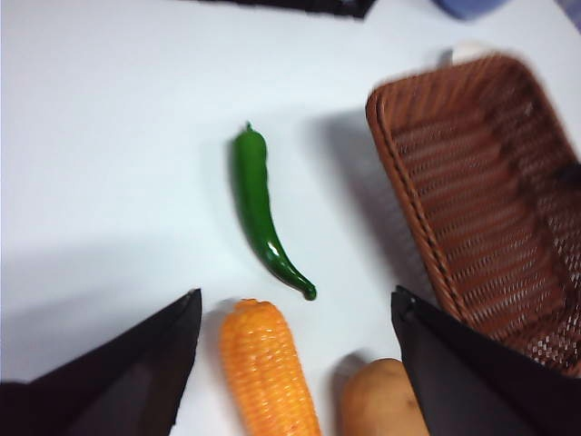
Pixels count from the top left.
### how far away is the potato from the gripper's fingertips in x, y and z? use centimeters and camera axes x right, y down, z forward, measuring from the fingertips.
(5.5, 9.8, 14.3)

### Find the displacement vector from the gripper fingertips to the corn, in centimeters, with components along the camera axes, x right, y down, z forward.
(-2.3, 6.7, 13.3)

